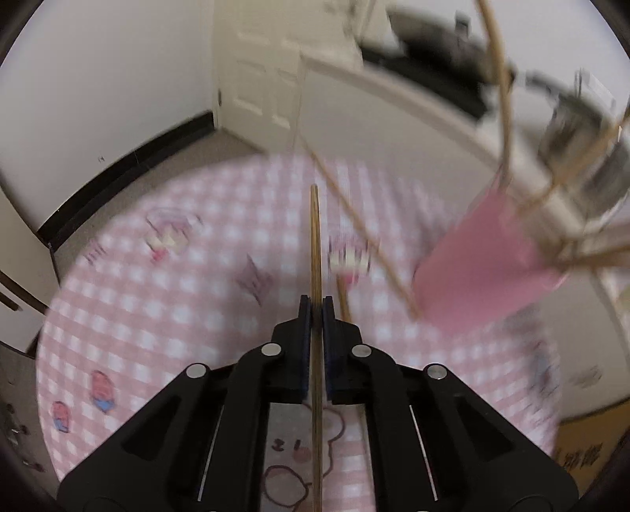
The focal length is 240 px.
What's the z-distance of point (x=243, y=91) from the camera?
Around 1119 millimeters.
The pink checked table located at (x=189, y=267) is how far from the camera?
169 millimeters or so.
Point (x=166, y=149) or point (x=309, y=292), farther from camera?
Point (x=166, y=149) is further away.
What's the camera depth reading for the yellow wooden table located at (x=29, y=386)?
I can't see the yellow wooden table here.
